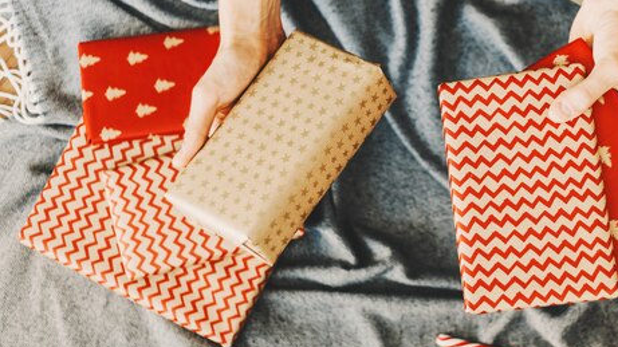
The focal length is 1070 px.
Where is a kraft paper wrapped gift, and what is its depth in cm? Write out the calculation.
Location: (524, 193)
Edges: (500, 75), (548, 303)
Apparent size = √((548 - 500)² + (303 - 75)²) = 233 px
Actual size ≈ 18.7 cm
Depth = focal length × actual size / apparent size = 1070 × 18.7 / 233 = 85.9 cm
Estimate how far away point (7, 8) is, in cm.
107.0
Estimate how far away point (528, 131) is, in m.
0.859
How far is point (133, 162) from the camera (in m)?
0.985
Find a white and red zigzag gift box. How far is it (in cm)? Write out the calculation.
Location: (98, 248)
Edges: (50, 181), (243, 323)
Apparent size = √((243 - 50)² + (323 - 181)²) = 240 px
Actual size ≈ 22.1 cm
Depth = focal length × actual size / apparent size = 1070 × 22.1 / 240 = 98.5 cm
